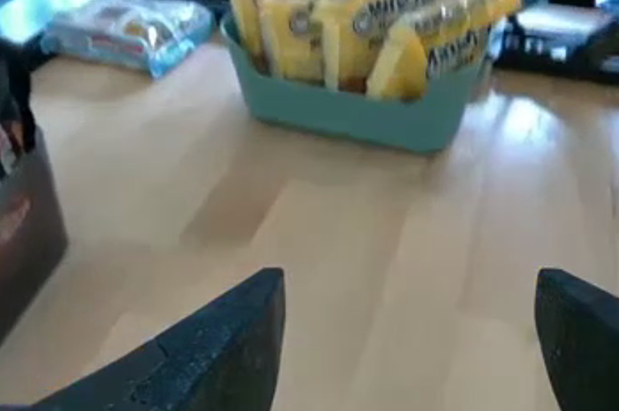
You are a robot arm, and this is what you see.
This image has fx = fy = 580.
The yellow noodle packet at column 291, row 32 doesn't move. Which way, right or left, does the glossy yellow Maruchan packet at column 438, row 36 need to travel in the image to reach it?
left

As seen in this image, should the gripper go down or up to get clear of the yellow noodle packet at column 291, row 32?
down

